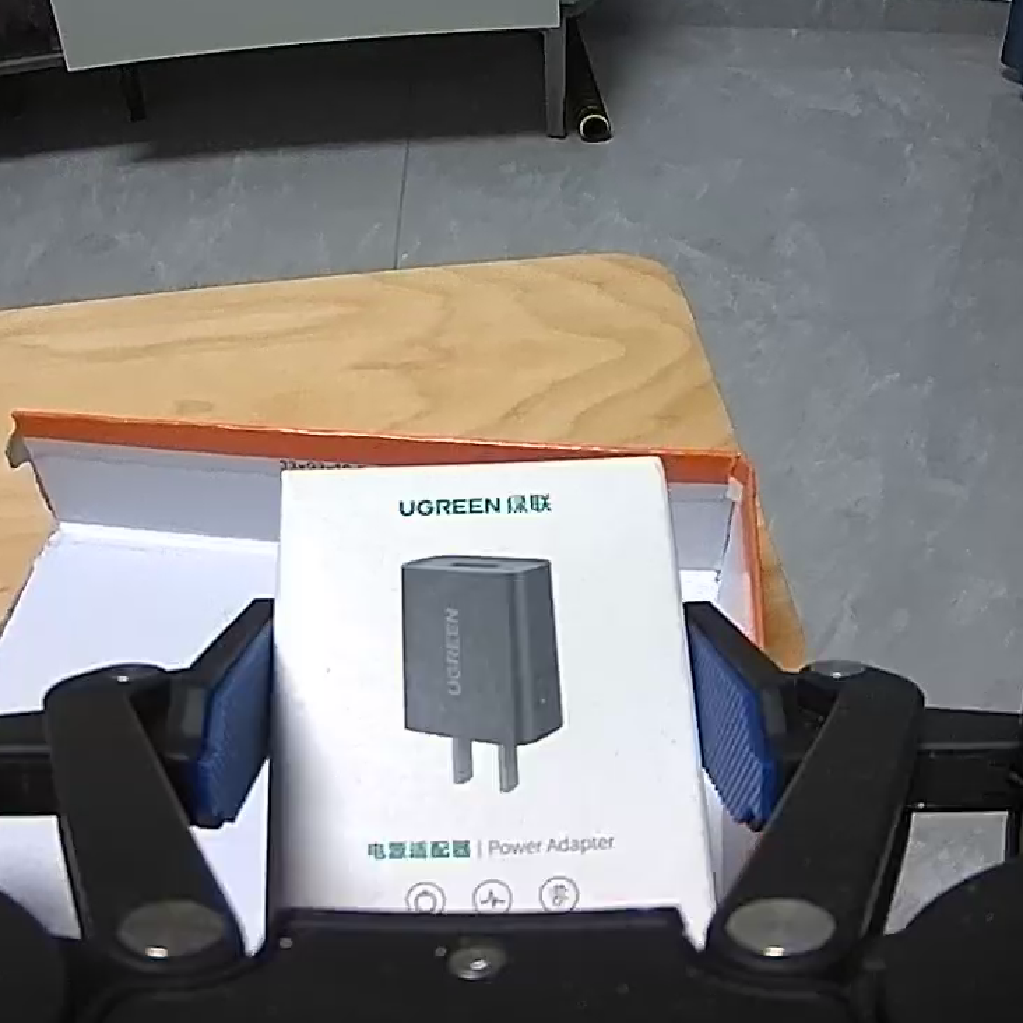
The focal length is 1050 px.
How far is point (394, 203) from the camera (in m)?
1.238
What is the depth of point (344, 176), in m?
1.288
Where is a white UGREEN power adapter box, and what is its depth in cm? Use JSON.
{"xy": [485, 656], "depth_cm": 12.3}
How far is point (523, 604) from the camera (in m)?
0.127
